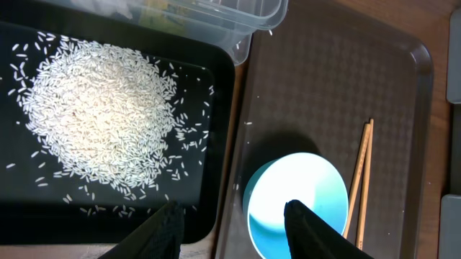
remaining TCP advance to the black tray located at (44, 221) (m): 0.079
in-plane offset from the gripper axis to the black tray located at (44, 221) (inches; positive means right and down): (-6.6, 3.7)
